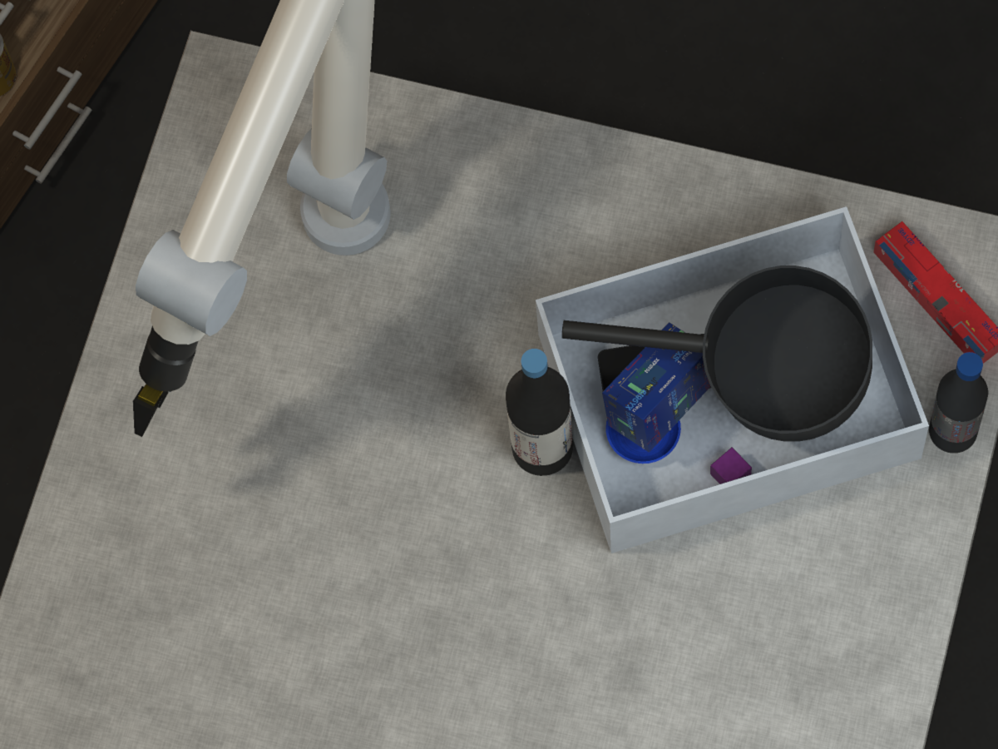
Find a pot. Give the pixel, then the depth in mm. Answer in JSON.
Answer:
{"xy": [773, 351], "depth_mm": 3985}

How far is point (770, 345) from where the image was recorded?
3.987 metres

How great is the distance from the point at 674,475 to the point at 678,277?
0.245 meters

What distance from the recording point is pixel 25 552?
4056 millimetres

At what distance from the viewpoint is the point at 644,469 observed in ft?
13.303

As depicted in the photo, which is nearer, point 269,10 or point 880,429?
point 880,429

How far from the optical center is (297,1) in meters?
3.622

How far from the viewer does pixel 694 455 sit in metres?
4.058

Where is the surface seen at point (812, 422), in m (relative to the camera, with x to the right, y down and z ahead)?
(0.379, 0.058, 3.968)

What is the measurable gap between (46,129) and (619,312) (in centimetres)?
126.4

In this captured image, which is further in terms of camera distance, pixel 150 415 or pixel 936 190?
pixel 936 190

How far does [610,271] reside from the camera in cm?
415.2

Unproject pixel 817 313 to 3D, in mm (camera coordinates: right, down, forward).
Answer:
(386, -74, 3984)

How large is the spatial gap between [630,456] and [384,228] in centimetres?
43.6

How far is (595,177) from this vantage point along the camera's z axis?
419.8cm

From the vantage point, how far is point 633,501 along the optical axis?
404.1 centimetres

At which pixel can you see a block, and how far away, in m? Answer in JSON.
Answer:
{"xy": [729, 467], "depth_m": 4.013}

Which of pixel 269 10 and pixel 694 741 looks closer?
pixel 694 741

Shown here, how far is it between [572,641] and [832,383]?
0.443 meters
